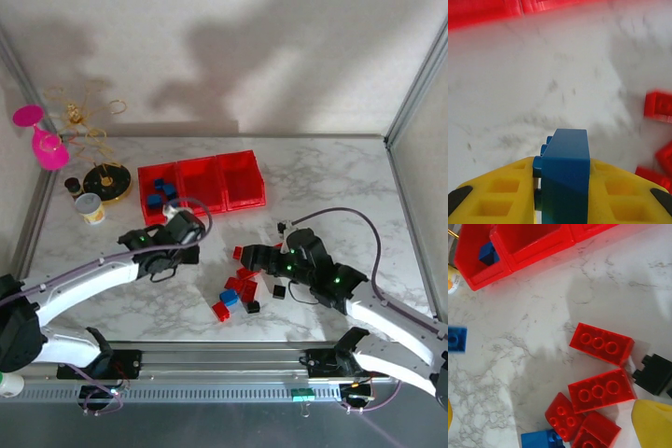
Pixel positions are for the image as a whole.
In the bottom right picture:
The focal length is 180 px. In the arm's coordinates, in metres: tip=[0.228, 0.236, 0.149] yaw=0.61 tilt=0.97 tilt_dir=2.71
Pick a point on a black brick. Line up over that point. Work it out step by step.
Black brick: at (655, 373)
Spot straight below the gripper: (618, 408)
Gap right in the image ≈ 0.043 m
Gap up in the image ≈ 0.027 m
Image right, in the arm's axes = (cos(yaw), sin(yaw)) = (cos(0.61), sin(0.61)) = (0.820, 0.573)
Image up, in the arm's axes = (-sin(yaw), cos(yaw)) = (-0.573, 0.820)
Move = gap right × image right + gap up × image up = 0.043 × (0.820, 0.573) + 0.027 × (-0.573, 0.820) = (0.020, 0.047) m
New position = tip + move = (0.228, 0.236) + (0.020, 0.047) = (0.248, 0.283) m
Length of the move = √(0.020² + 0.047²) = 0.051 m
Already lined up (within 0.02 m)? 0.051 ≥ 0.02, so no
